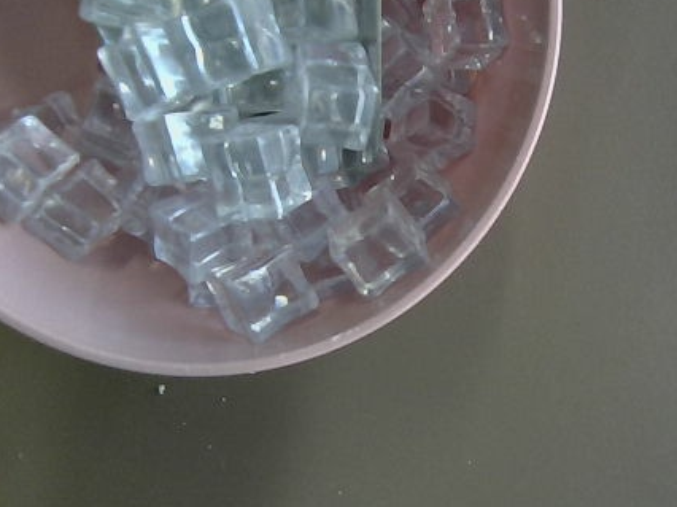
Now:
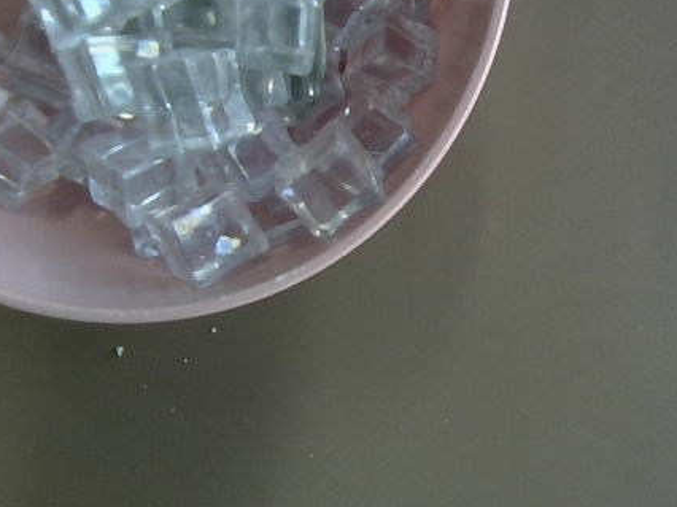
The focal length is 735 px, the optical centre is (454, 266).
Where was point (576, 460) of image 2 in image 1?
[592, 503]
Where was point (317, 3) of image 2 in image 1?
[376, 89]
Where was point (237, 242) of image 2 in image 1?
[289, 298]
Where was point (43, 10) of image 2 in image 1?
[121, 83]
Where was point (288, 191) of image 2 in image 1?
[341, 255]
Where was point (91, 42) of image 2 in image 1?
[168, 118]
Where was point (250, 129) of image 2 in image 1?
[308, 198]
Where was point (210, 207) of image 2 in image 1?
[267, 268]
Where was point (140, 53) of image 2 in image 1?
[210, 126]
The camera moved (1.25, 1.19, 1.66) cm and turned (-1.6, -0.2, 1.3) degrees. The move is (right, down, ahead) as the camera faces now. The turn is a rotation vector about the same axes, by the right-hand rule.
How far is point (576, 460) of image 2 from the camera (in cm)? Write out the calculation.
In image 1: (592, 503)
Lens distortion: small
Without the rotation = (592, 503) rotated by (1.6, 0.2, -1.3) degrees = (599, 478)
Parallax in x = 599 - 576 = 23 px
Pixels from centre = 599 - 454 = 145 px
Depth = (focal length · move right - pixels from centre · move ahead) / parallax = (735 · 1.25 - 145 · 1.66) / 23 = (918.75 - 240.7) / 23 = 678.05 / 23 = 29.5 cm
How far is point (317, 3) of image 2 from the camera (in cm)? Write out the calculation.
In image 1: (376, 89)
Lens distortion: small
Without the rotation = (376, 89) rotated by (1.6, 0.2, -1.3) degrees = (374, 69)
Parallax in y = 69 - 3 = 66 px
Pixels from centre = 69 - 266 = -197 px
Depth = (focal length · move down - pixels from centre · move ahead) / parallax = (735 · 1.19 - (-197) · 1.66) / 66 = (874.65 - (-327.02)) / 66 = 1201.67 / 66 = 18.2 cm
